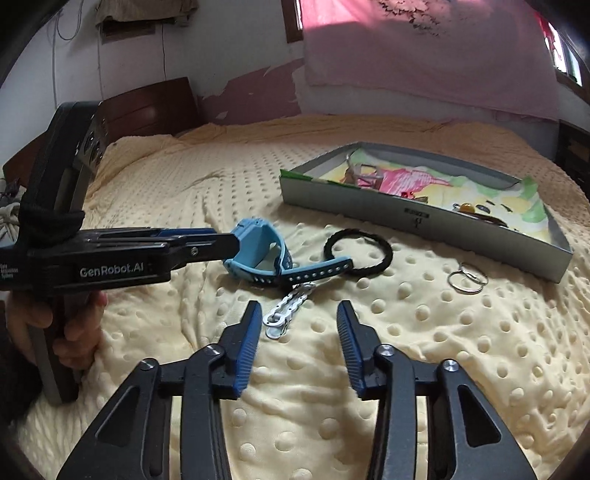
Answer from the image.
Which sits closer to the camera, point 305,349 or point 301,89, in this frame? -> Point 305,349, I think.
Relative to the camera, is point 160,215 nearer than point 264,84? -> Yes
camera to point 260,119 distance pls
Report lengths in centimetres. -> I'd say 127 cm.
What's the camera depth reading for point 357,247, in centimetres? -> It's about 18 cm away.
